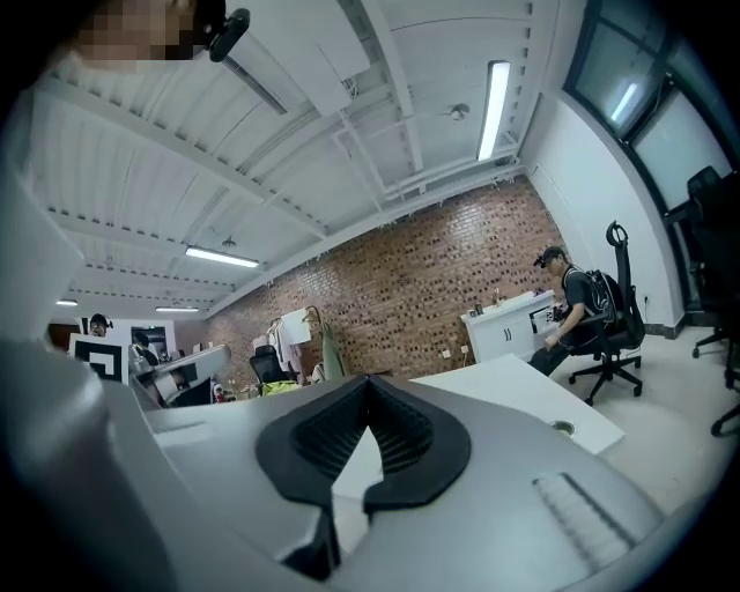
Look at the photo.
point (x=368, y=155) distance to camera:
1.4 metres
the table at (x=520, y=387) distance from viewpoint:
0.3 metres
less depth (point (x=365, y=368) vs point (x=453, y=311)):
point (x=453, y=311)
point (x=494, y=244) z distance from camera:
1.9 metres
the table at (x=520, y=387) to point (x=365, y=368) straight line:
2.3 metres
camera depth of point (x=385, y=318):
2.4 metres
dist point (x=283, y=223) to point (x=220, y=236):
1.0 metres
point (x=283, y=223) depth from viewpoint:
2.4 metres
